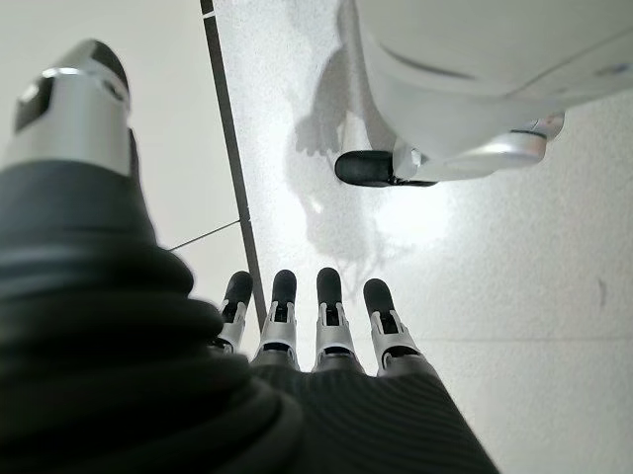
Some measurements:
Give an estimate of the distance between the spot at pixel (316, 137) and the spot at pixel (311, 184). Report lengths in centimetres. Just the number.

8.8

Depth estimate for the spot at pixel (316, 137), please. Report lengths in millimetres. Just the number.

590

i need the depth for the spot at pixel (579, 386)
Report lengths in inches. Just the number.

22.8

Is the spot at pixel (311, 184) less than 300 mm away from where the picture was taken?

No

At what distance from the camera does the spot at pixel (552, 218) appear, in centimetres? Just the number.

54.2

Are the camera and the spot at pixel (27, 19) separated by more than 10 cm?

Yes

